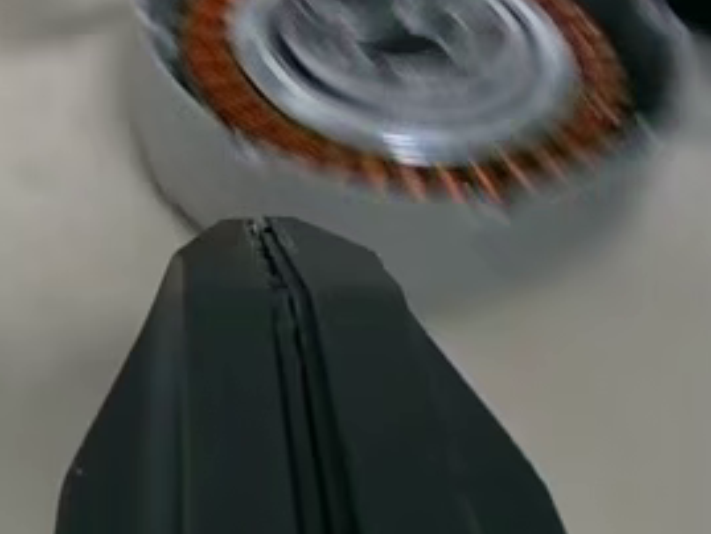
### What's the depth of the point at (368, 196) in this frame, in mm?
Maybe 156 millimetres.

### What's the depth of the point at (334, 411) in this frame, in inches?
Estimated at 2.7 inches.

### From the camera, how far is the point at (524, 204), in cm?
Its depth is about 16.0 centimetres.

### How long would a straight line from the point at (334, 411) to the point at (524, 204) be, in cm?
It comes to 9.6 centimetres.

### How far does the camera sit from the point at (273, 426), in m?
0.068 metres from the camera.

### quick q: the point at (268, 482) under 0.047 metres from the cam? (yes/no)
no

